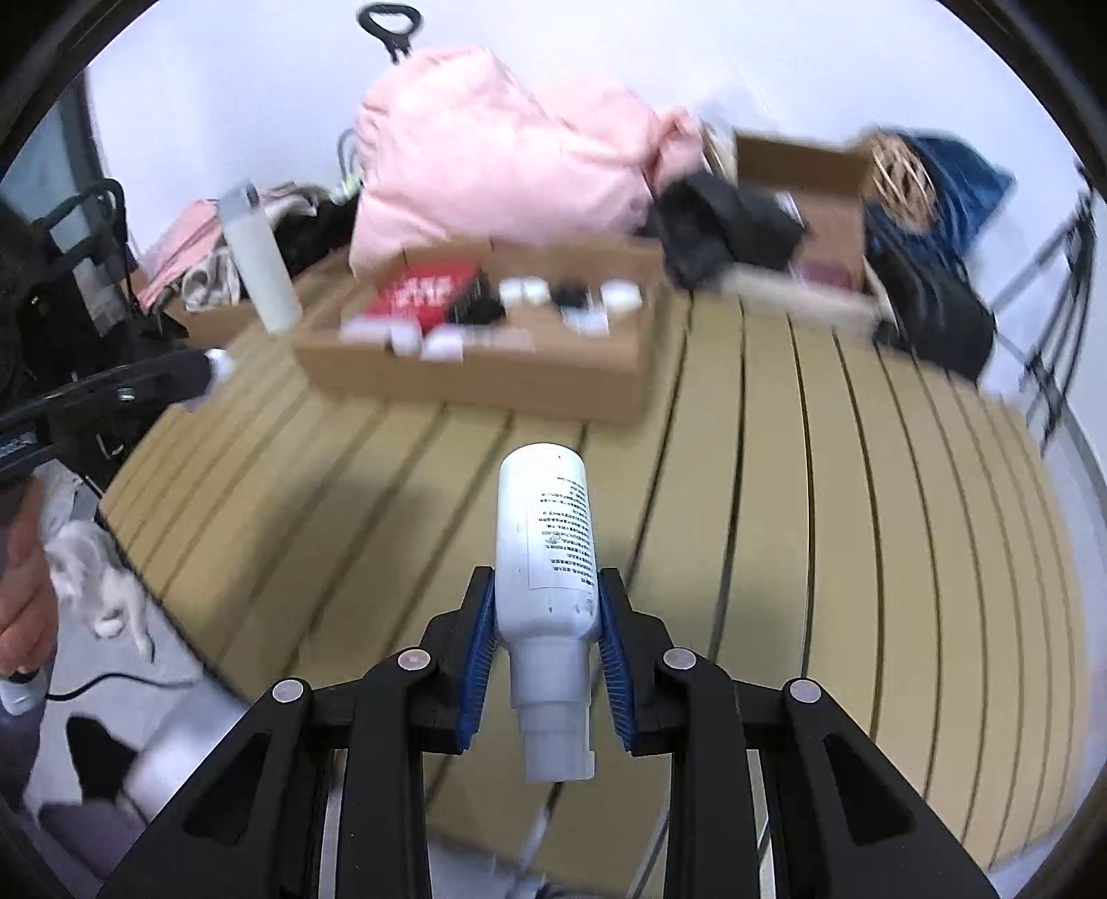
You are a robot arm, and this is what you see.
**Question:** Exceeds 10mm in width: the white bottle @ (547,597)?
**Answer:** yes

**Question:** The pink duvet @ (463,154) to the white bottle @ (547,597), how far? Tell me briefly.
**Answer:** Straight line: 508mm.

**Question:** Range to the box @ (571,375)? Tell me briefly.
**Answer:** The camera is 280mm from the box @ (571,375).

